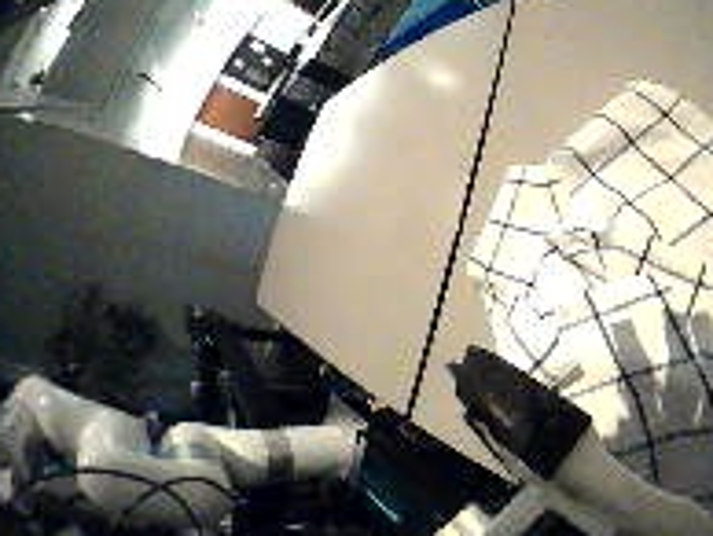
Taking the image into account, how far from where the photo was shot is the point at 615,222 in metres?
0.179

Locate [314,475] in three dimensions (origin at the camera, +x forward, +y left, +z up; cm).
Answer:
(40.9, 9.0, -35.0)

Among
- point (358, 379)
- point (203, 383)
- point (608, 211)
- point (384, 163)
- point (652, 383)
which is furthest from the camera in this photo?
point (203, 383)

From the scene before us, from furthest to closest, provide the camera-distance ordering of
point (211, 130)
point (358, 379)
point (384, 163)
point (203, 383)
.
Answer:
point (211, 130)
point (203, 383)
point (384, 163)
point (358, 379)

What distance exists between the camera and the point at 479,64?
0.418 metres

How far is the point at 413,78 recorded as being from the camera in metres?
0.594

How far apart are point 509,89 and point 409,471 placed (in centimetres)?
60.7

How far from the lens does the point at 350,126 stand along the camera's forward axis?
2.580 feet

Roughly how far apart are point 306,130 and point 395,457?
250.5cm

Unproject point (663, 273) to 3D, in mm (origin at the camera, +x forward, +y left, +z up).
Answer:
(134, -234, 3)

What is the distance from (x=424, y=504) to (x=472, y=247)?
0.372 meters

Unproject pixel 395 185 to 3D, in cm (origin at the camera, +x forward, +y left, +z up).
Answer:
(49.9, -6.6, 15.1)

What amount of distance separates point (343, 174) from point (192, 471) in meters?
0.671

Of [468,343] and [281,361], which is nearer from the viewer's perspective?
[468,343]

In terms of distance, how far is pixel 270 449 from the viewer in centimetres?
39.0

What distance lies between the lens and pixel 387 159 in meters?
0.551

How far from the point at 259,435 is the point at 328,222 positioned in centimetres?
47.6

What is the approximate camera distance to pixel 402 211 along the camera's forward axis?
456 millimetres

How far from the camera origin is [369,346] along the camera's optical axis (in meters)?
0.423

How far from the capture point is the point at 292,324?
0.698 metres

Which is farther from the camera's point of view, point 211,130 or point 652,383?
point 211,130

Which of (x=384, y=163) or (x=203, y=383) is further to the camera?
(x=203, y=383)

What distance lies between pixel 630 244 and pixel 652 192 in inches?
2.63
